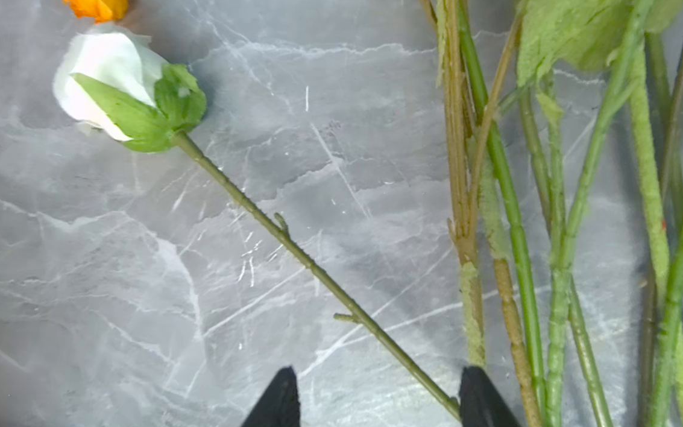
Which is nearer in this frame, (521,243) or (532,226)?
(521,243)

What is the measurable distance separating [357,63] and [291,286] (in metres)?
0.106

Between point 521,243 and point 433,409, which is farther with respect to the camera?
point 433,409

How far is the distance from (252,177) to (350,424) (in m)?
0.117

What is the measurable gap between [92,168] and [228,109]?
0.089m

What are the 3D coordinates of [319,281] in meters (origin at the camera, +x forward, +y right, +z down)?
(0.200, -0.010, 0.029)

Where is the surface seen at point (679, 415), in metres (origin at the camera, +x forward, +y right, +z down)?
(0.153, 0.128, 0.071)

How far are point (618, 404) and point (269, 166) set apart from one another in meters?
0.179

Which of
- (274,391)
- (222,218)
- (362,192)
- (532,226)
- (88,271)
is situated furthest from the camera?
(88,271)

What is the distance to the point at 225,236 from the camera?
0.216 meters

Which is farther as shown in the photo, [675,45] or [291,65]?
[291,65]

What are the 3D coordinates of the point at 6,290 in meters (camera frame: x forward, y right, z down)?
(0.261, -0.190, 0.039)

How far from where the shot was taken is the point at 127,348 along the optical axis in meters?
0.235

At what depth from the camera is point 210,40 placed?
0.217m

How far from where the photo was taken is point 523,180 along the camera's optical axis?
0.168m

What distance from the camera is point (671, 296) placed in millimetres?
140

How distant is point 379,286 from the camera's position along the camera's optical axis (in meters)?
0.191

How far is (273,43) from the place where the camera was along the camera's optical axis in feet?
0.673

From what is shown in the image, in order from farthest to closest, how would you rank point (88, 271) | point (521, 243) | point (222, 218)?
point (88, 271) > point (222, 218) > point (521, 243)

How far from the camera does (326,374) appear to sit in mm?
200

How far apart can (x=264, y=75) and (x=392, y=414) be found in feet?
0.534

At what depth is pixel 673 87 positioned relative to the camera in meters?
0.147

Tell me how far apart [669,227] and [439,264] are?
0.301ft
